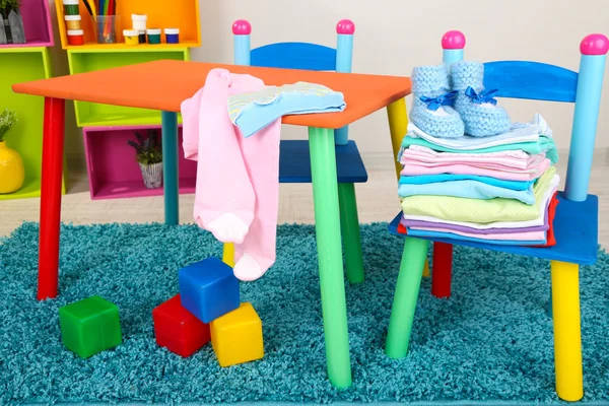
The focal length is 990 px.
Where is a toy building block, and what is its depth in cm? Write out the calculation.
Location: (238, 336)
Endpoints: (227, 365), (249, 303)
Apparent size = √((249 - 227)² + (365 - 303)²) = 66 px
Actual size ≈ 10.1 cm
Distance = focal length · actual size / apparent size = 990 · 10.1 / 66 = 151.5 cm
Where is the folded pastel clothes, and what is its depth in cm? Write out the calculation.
Location: (491, 230)
Endpoints: (398, 228), (552, 220)
Apparent size = √((552 - 398)² + (228 - 220)²) = 154 px
Actual size ≈ 22.1 cm
Distance = focal length · actual size / apparent size = 990 · 22.1 / 154 = 142.1 cm
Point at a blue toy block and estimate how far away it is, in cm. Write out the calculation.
Location: (208, 289)
Endpoints: (190, 265), (226, 313)
Apparent size = √((226 - 190)² + (313 - 265)²) = 60 px
Actual size ≈ 9.2 cm
Distance = focal length · actual size / apparent size = 990 · 9.2 / 60 = 151.8 cm
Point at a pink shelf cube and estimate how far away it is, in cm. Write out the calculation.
Location: (124, 164)
Endpoints: (85, 154), (195, 181)
Apparent size = √((195 - 85)² + (181 - 154)²) = 113 px
Actual size ≈ 28.6 cm
Distance = focal length · actual size / apparent size = 990 · 28.6 / 113 = 250.6 cm
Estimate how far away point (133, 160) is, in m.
2.526
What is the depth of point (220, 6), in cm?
247.3
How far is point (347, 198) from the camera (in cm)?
173.5
